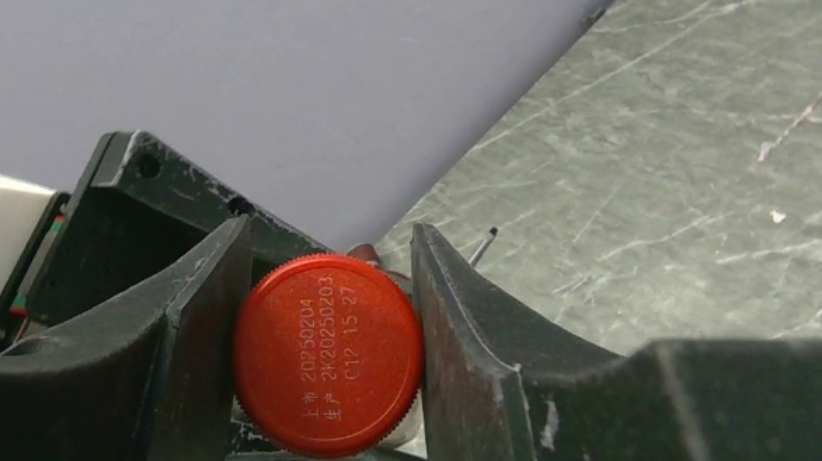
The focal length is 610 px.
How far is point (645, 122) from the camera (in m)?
0.681
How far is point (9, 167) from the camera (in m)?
0.518
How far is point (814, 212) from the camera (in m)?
0.540
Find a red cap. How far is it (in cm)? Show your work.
Position in the image: (328, 332)
Edges: (328, 254), (328, 457)
Size in the image = 457 - 254 = 203 px
Physical size: about 3.7 cm
Depth = focal length * physical size / size in the image = 610 * 3.7 / 203 = 11.1 cm
